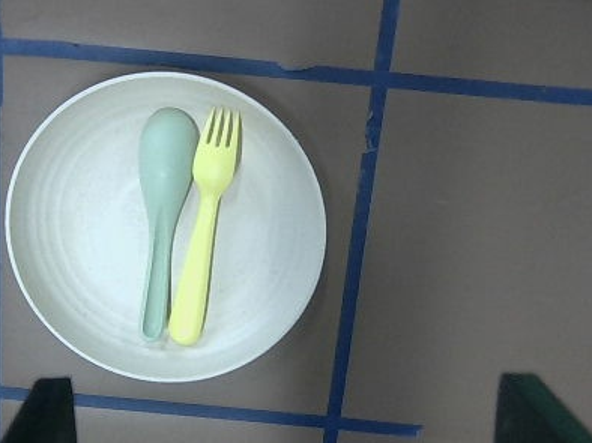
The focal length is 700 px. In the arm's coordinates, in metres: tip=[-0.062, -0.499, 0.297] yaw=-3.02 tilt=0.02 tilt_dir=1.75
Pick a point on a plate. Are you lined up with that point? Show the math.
Plate: at (75, 219)
Where the gripper would land: (261, 178)
Error right in the image ~ -0.120 m
Error up in the image ~ -0.026 m
Image right, in the arm's axes = (cos(yaw), sin(yaw)) = (cos(-3.02), sin(-3.02)) = (-0.993, -0.121)
Image up, in the arm's axes = (-sin(yaw), cos(yaw)) = (0.121, -0.993)
Move = error right * image right + error up * image up = -0.120 * (-0.993, -0.121) + (-0.026) * (0.121, -0.993) = (0.116, 0.040) m
Goal = tip + move = (-0.062, -0.499) + (0.116, 0.040) = (0.054, -0.459) m
Distance to move = sqrt(0.116**2 + 0.040**2) = 0.123 m
Lined up (within 0.02 m)? 0.123 >= 0.02, so no
